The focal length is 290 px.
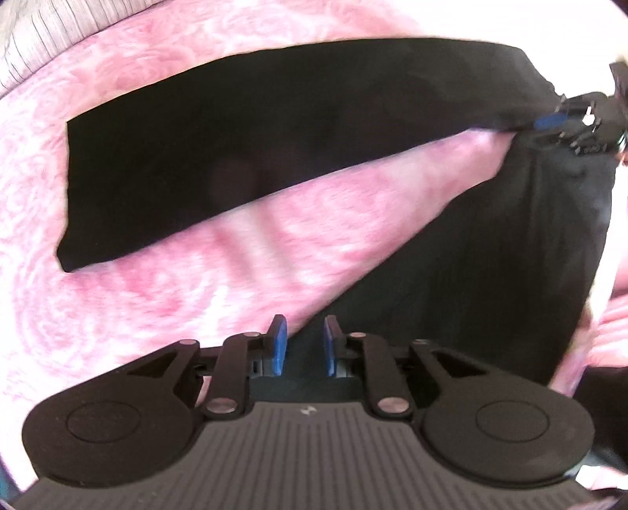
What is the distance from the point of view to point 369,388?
68 millimetres

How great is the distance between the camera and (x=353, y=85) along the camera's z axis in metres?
0.29

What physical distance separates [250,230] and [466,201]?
0.20m

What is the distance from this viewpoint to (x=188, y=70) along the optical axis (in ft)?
0.86

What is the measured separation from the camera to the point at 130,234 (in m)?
0.20

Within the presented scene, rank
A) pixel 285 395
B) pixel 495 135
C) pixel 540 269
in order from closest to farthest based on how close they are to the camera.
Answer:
pixel 285 395 < pixel 540 269 < pixel 495 135

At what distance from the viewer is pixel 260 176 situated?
0.765 feet

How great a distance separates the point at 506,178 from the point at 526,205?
3.9 cm

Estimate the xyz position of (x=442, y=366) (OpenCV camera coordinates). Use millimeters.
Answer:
(44, 37, 83)

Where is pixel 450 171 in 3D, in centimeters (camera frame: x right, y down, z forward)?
(14.8, -8.4, 27.0)

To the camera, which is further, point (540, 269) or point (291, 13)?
point (291, 13)

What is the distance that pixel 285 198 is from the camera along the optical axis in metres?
0.23

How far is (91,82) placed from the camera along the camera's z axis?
238 millimetres

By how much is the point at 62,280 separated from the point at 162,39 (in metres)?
0.33

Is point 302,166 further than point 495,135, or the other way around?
point 495,135

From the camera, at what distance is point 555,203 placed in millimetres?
280

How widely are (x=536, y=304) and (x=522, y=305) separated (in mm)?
24

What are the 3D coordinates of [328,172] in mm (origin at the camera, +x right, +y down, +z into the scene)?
(17, -68, 244)

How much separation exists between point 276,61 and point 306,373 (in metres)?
0.32

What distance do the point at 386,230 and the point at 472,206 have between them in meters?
0.10

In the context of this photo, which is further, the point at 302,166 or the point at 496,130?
the point at 496,130

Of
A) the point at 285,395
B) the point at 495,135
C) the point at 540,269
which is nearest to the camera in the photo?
the point at 285,395

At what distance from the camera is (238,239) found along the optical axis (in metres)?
0.21
